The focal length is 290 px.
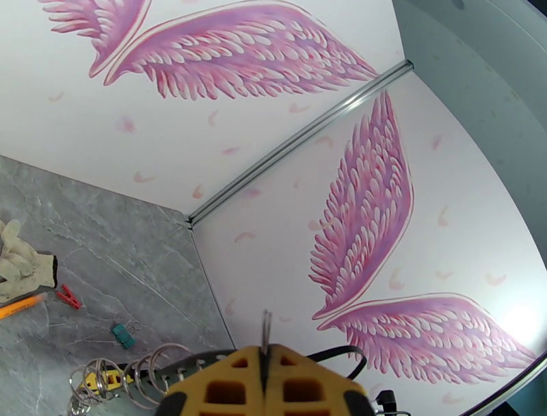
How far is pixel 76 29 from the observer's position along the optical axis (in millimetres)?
339

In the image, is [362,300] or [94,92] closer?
[94,92]

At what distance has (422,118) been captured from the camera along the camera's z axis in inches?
30.25

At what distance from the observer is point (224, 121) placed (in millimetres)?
752

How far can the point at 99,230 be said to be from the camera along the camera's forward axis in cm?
61.7

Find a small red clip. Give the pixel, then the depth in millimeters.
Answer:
(68, 297), 438 millimeters

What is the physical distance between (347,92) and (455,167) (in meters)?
0.420

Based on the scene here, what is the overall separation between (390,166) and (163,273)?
721 mm

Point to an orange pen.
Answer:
(20, 307)

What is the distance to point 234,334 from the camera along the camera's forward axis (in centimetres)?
89.2

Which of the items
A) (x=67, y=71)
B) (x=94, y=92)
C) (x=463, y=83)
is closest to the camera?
(x=67, y=71)

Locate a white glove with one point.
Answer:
[21,264]

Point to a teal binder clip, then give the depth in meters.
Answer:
[124,335], 0.500 meters

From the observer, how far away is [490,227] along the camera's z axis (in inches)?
23.82

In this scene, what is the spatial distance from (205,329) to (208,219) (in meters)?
0.431

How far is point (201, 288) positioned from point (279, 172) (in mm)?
456

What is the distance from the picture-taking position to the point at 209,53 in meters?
0.551

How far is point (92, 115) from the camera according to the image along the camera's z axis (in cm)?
52.0

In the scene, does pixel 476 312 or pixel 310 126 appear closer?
pixel 476 312

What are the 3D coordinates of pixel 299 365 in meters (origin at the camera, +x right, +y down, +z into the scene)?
(0.009, 0.044, 0.074)

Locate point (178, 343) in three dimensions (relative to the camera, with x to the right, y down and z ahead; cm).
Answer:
(-22.1, 31.6, 62.8)
